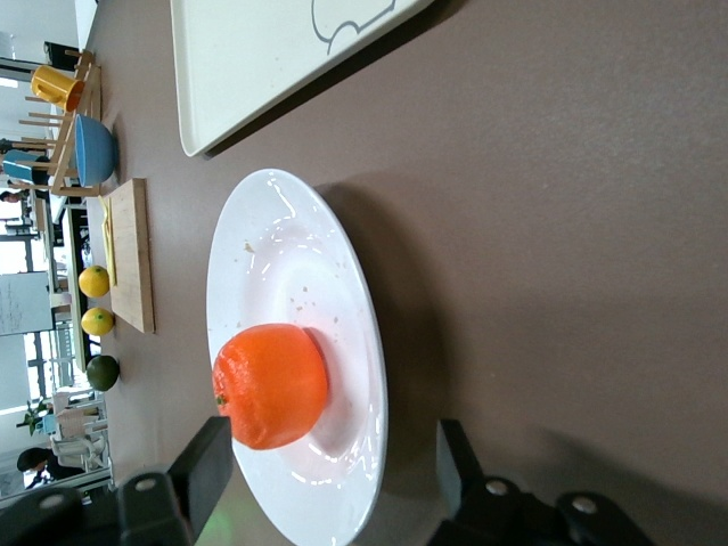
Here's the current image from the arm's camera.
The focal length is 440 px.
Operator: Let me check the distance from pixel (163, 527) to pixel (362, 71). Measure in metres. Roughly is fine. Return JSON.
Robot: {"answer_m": 0.22}
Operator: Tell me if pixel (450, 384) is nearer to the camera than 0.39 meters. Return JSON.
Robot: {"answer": true}
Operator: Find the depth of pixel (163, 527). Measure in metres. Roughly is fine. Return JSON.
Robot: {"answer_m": 0.09}
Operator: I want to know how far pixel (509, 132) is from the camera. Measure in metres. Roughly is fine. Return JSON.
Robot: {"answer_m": 0.17}
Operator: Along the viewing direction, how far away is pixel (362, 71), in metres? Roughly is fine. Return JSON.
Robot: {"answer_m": 0.23}
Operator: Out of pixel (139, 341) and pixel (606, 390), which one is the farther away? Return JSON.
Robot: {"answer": "pixel (139, 341)"}
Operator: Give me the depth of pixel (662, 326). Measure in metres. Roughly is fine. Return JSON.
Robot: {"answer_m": 0.13}
